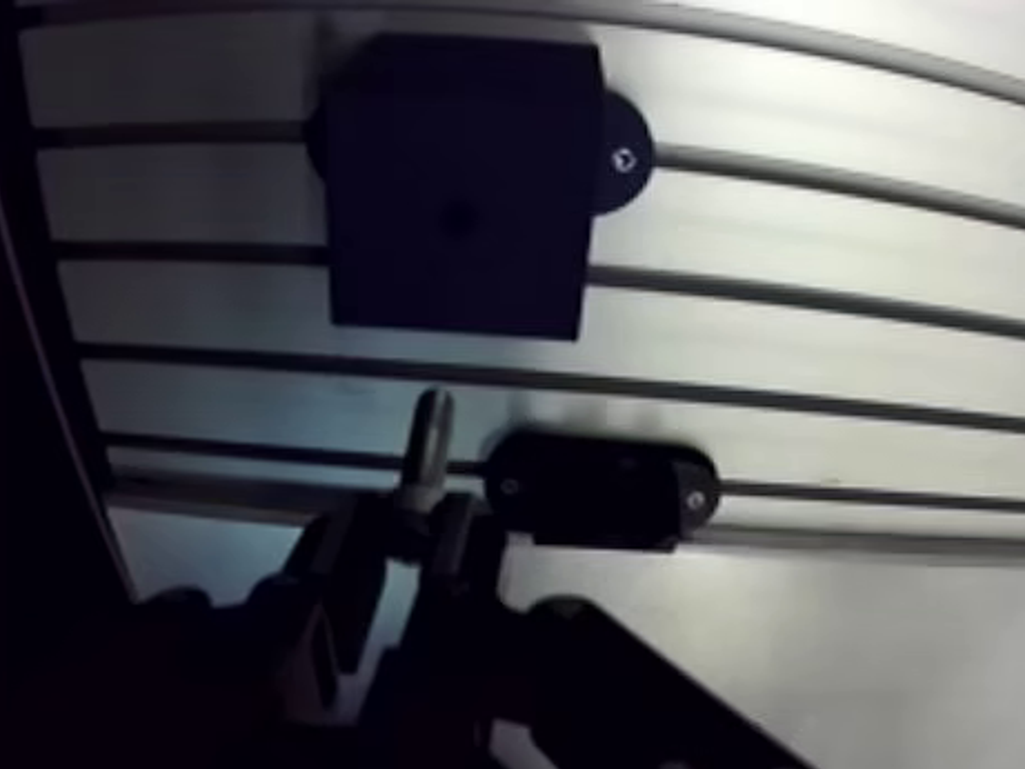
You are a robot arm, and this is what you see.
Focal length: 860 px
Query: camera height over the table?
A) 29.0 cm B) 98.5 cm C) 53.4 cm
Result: A) 29.0 cm
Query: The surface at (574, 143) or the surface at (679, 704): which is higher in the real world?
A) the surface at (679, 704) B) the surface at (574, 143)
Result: A) the surface at (679, 704)
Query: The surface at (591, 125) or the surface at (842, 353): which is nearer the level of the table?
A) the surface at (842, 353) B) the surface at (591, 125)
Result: A) the surface at (842, 353)
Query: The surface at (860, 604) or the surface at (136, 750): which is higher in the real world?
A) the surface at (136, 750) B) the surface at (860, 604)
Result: A) the surface at (136, 750)
